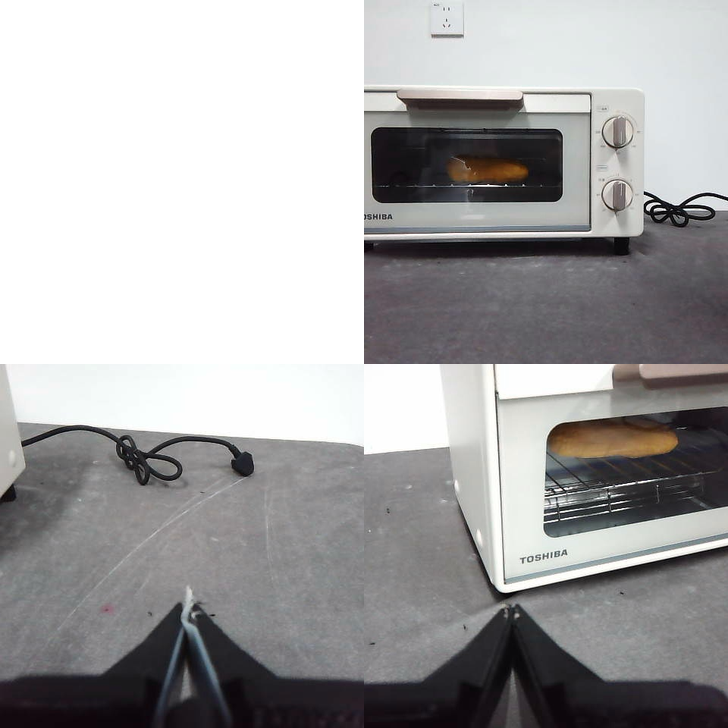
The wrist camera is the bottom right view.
The corn near <612, 440>: nearer than 4.5 inches to the end effector's fingertips? (Y/N)

N.

